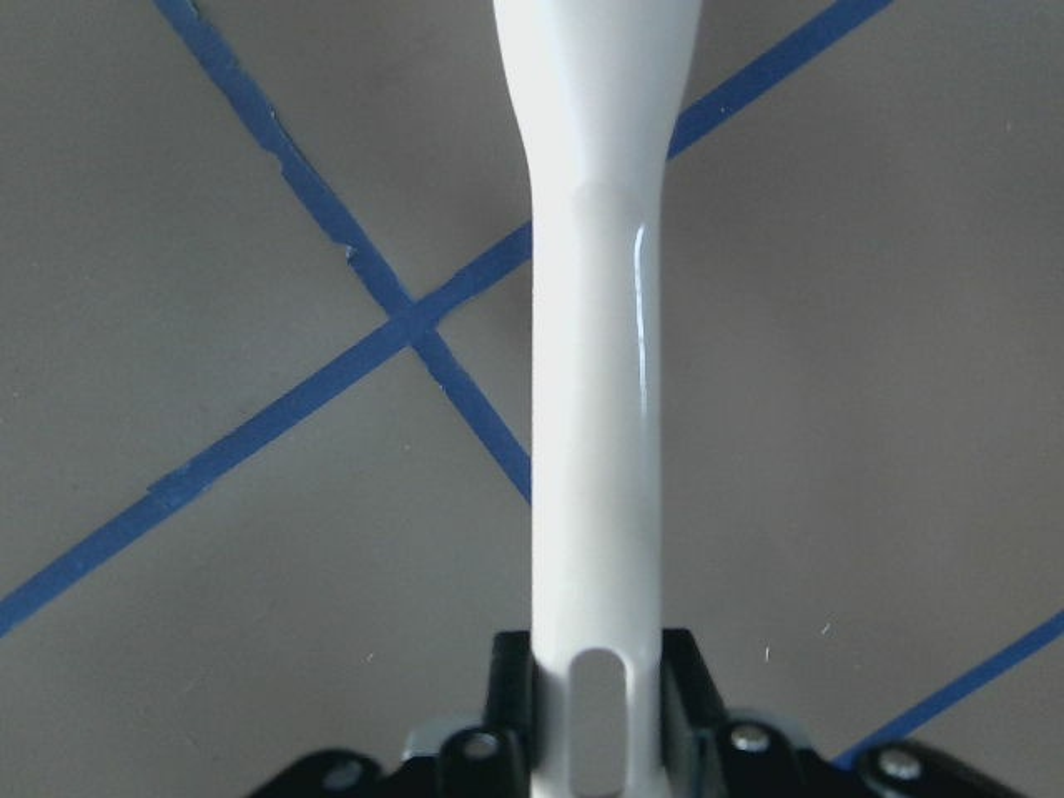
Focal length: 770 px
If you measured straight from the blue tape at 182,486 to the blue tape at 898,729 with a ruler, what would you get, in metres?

I'd say 0.290 meters.

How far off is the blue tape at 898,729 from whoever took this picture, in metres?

Estimated at 0.311 meters.

